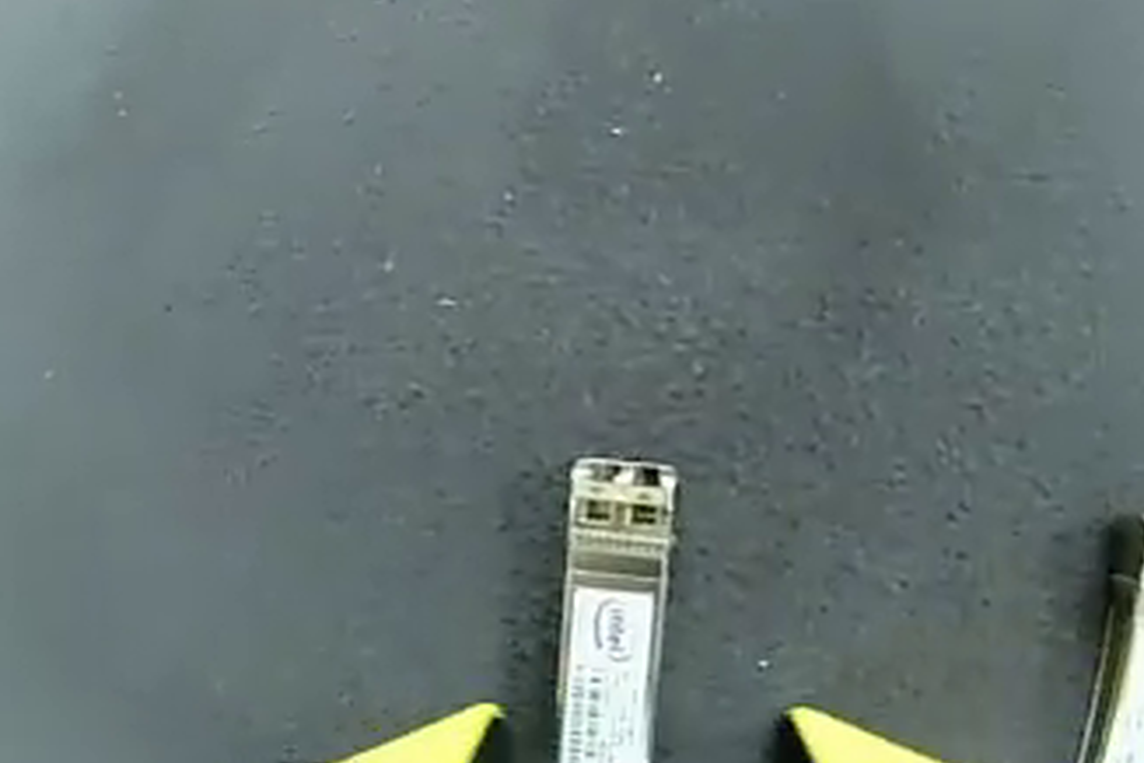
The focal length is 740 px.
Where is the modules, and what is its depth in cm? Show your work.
Pixel: (606, 698)
Endpoints: (561, 646), (659, 653)
Span in the image = sqrt((659 - 561)**2 + (653 - 646)**2) = 98 px
True span ~ 1.4 cm
Distance = focal length * true span / span in the image = 740 * 1.4 / 98 = 10.6 cm
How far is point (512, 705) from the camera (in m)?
0.11
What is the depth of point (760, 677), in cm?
10.4
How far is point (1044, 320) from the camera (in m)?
0.10
